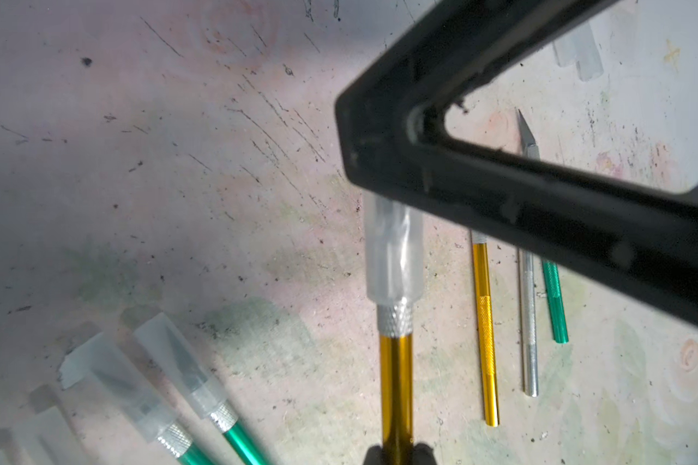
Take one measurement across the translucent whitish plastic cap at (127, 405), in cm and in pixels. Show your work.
Actual size ≈ 4.1 cm
Edge pixels: (73, 350), (158, 437)
Size in the image = √((158 − 73)² + (437 − 350)²) = 122 px
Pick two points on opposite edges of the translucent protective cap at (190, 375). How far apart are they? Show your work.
Actual size ≈ 4.0 cm
Edge pixels: (147, 321), (216, 409)
Size in the image = √((216 − 147)² + (409 − 321)²) = 112 px
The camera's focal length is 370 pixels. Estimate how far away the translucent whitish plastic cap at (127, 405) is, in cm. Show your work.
Depth = focal length × actual size ÷ size in the image = 370 × 4.1 ÷ 122 = 12.4 cm
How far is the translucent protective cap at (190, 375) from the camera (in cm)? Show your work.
Depth = focal length × actual size ÷ size in the image = 370 × 4.0 ÷ 112 = 13.2 cm
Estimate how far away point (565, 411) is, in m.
0.23
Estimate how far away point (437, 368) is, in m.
0.19
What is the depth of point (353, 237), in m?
0.17
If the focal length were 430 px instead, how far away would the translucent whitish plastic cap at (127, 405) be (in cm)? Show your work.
Depth = focal length × actual size ÷ size in the image = 430 × 4.1 ÷ 122 = 14.5 cm
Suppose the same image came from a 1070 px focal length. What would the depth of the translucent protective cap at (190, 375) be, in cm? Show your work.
Depth = focal length × actual size ÷ size in the image = 1070 × 4.0 ÷ 112 = 38.2 cm
